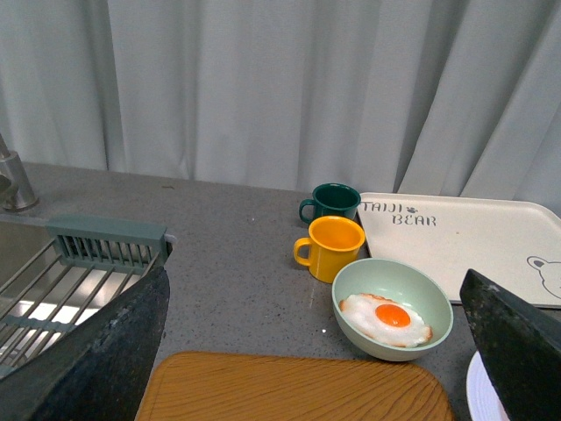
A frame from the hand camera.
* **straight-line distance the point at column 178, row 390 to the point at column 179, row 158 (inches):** 18.9
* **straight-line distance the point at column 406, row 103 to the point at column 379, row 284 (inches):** 12.6
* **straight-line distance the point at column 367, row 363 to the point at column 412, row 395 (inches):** 2.0
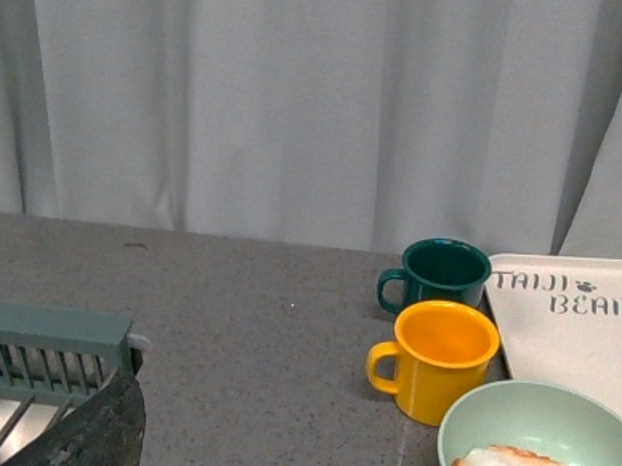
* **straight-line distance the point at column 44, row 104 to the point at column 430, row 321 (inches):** 18.3
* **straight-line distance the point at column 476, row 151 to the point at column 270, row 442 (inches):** 13.7
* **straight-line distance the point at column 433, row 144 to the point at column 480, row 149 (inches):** 1.8
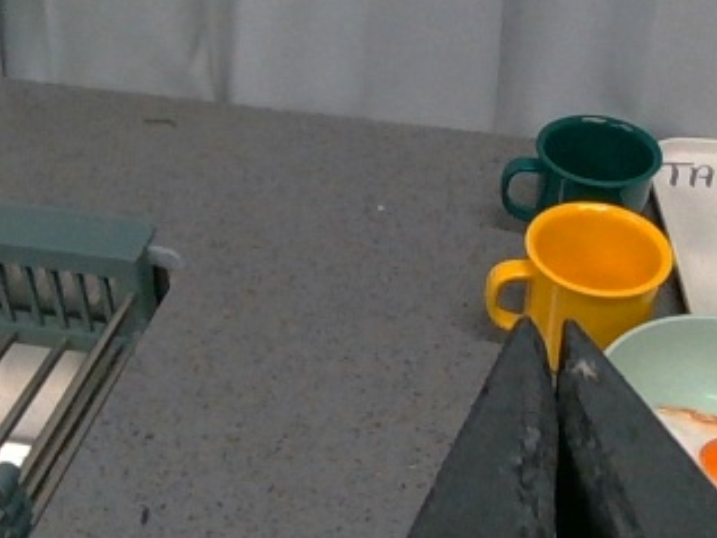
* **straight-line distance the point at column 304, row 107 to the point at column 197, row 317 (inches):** 9.6
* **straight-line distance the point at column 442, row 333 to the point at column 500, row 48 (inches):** 9.7
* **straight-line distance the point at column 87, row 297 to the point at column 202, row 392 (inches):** 6.0
